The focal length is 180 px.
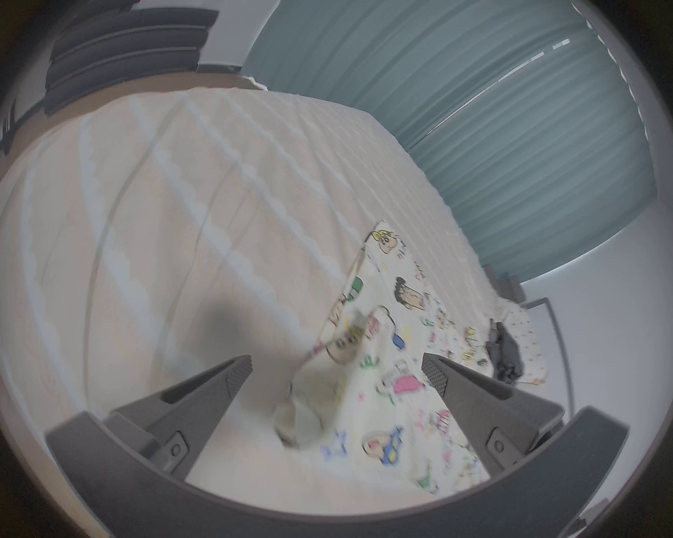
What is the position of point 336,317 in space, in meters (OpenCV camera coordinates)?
(0.001, 0.047, 0.172)

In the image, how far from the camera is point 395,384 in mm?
139

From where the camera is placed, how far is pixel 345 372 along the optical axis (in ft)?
0.407

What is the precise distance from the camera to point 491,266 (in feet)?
4.703

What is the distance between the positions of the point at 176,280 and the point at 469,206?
5.413ft

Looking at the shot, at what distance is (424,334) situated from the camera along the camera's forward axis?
24.5 centimetres

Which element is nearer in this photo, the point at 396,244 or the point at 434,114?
the point at 396,244

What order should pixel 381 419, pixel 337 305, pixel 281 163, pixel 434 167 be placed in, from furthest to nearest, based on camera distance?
pixel 434 167 > pixel 281 163 > pixel 337 305 > pixel 381 419

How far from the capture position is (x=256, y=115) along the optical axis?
230 millimetres

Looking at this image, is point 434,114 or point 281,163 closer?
point 281,163

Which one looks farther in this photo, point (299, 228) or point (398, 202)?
point (398, 202)

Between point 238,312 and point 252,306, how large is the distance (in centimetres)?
1.2

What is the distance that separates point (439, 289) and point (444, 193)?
1190 millimetres

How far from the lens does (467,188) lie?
1.103 meters

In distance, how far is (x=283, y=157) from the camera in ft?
0.730

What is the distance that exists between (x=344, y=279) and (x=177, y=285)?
156mm

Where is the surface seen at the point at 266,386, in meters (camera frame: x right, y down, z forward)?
(-0.049, 0.084, 0.111)

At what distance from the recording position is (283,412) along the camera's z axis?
100 millimetres

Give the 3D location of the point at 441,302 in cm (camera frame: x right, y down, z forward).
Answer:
(22.8, 7.2, 35.2)

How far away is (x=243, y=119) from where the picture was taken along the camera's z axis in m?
0.207

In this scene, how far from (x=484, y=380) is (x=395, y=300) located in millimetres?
200

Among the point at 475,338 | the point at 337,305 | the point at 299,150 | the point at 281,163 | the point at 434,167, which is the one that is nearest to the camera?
the point at 337,305

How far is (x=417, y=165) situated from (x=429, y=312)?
49.88 inches
